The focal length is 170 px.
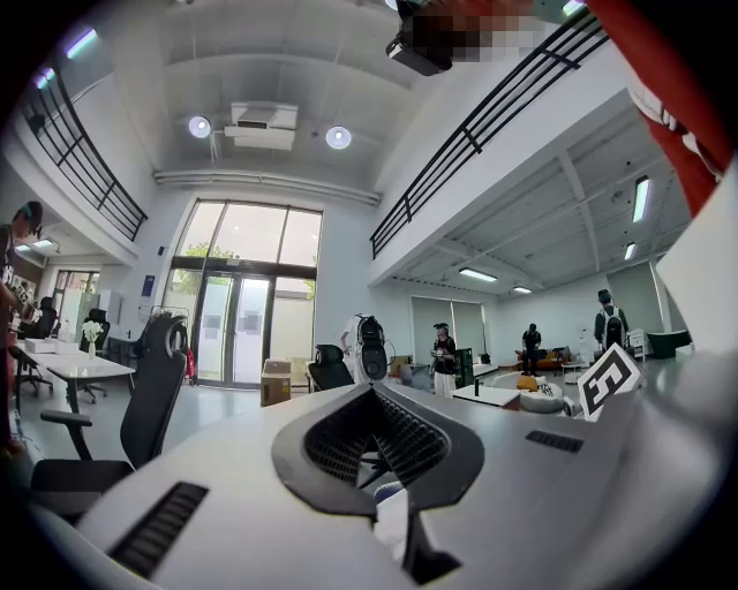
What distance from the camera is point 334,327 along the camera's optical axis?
3.819 m

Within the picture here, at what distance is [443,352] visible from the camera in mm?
2898

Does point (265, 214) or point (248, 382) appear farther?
point (265, 214)

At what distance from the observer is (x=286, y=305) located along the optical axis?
3719 millimetres

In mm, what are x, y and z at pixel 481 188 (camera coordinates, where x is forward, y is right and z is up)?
(1500, 1208, 1171)

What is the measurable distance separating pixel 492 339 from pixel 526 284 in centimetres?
253.0

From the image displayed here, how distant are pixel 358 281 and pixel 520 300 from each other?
19.942ft

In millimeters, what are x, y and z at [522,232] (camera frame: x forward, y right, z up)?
(2229, 2551, 1078)

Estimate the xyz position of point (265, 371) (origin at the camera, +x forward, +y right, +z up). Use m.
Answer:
(2.801, -1.904, -1.383)

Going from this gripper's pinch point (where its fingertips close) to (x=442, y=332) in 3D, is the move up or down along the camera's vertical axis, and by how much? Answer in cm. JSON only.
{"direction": "down", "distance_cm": 59.0}

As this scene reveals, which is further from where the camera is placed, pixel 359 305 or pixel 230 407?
pixel 359 305

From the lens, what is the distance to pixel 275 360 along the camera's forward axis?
3.024m

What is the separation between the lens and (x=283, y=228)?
400.9cm

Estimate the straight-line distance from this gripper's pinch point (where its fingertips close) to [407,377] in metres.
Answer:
4.063

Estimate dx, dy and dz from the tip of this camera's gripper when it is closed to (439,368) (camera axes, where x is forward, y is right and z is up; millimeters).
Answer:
(2805, 1285, -1247)

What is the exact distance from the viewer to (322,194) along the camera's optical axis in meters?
4.271

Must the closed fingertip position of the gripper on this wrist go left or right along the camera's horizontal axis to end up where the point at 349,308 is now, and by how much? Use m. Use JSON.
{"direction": "left", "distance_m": 0.452}

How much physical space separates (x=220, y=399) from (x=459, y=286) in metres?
6.738

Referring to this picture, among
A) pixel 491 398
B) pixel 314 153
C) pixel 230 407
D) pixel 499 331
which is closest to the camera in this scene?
pixel 491 398

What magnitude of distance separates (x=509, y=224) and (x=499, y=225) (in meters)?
0.157

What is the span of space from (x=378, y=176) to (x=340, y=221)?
5.230ft

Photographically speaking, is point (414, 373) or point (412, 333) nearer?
point (414, 373)

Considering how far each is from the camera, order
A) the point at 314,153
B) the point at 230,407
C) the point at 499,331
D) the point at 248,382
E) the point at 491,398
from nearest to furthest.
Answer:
the point at 491,398
the point at 230,407
the point at 248,382
the point at 314,153
the point at 499,331

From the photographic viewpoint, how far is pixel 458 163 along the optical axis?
2022 millimetres

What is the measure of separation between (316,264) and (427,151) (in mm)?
3454

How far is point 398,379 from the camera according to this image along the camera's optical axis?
12.473 ft

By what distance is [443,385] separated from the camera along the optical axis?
2804 mm
